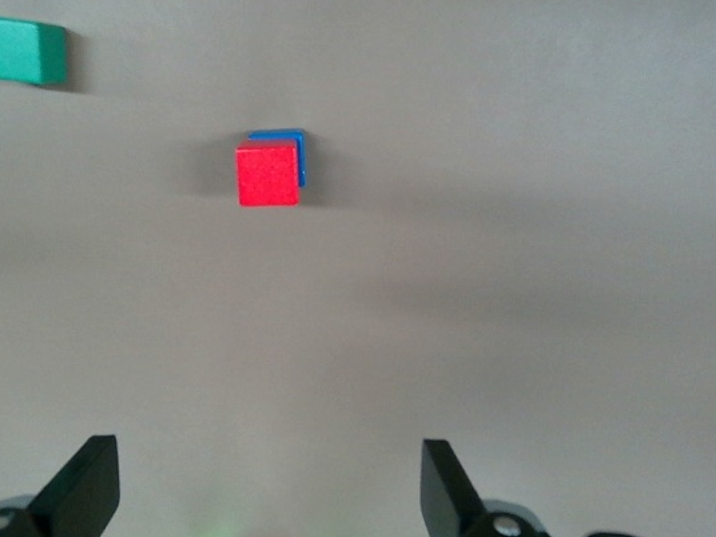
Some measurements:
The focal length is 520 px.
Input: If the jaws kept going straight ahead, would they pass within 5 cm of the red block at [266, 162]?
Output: no
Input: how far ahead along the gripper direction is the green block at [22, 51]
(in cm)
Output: About 29.3 cm.
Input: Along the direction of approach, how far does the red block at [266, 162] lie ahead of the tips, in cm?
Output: Close to 26.9 cm.
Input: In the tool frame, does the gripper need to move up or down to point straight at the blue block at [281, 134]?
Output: You'd move up.
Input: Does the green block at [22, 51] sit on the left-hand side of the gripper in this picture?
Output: yes
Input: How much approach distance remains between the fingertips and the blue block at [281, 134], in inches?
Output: About 13.0 in along the axis.
